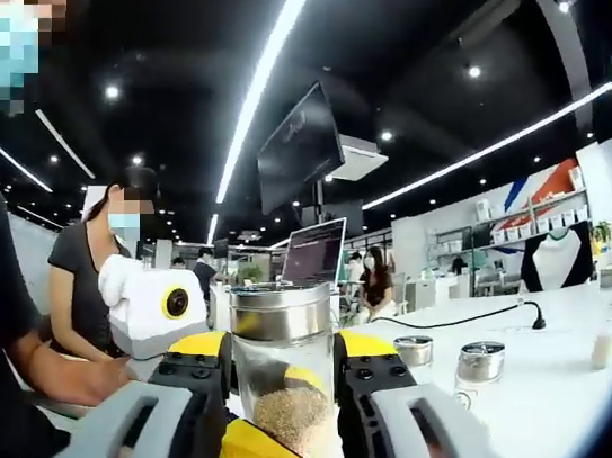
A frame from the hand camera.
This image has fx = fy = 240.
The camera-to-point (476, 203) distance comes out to four hundred twenty-nine centimetres.
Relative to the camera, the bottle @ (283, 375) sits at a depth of eight centimetres.
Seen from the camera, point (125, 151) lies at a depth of three hundred sixteen centimetres.
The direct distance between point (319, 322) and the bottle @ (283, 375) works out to three centimetres.
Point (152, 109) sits two hundred forty-five centimetres from the camera.
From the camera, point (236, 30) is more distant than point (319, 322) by one hundred fifty-three centimetres.
